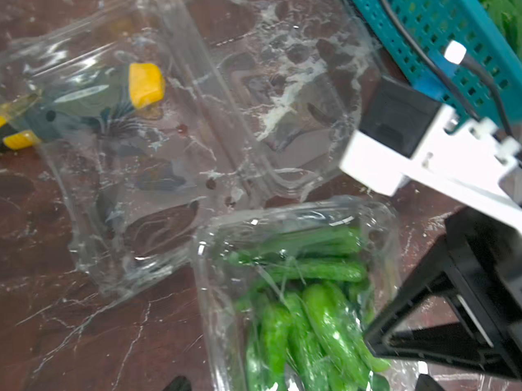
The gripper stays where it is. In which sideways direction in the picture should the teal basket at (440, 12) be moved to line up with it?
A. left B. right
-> A
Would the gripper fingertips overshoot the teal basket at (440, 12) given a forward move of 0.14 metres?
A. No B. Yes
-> A
